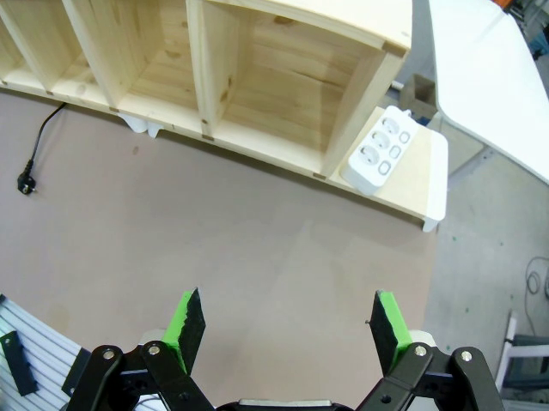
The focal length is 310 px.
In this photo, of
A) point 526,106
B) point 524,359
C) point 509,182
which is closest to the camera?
point 526,106

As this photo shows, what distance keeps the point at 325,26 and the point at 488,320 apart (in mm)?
1873

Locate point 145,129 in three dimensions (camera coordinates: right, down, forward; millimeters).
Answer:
(-246, -145, 548)

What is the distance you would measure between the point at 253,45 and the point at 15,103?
60.3 cm

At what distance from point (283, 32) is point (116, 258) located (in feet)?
1.516

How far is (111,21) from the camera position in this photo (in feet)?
1.184

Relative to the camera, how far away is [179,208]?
1.665 feet

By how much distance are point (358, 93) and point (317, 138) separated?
0.528ft

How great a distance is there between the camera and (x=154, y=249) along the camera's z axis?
47.8 cm

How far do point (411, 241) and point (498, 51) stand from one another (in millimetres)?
1026

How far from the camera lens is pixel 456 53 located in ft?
2.686

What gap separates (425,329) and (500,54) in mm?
1327

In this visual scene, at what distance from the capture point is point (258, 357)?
440 mm

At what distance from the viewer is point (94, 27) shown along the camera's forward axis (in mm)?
332

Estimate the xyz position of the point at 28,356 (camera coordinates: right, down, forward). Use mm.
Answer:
(-562, 341, 483)

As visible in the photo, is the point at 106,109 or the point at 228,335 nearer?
the point at 228,335

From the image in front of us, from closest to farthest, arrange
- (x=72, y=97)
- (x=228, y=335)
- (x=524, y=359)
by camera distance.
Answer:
(x=228, y=335) < (x=72, y=97) < (x=524, y=359)

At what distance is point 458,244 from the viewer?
1.549 m

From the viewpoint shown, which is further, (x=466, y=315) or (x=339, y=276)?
(x=466, y=315)

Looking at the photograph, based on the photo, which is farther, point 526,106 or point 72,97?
point 526,106

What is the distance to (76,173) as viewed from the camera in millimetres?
504

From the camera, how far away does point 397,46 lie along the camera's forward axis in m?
0.234

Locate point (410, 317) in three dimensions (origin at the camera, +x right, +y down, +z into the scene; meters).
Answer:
(0.240, 0.197, 0.488)
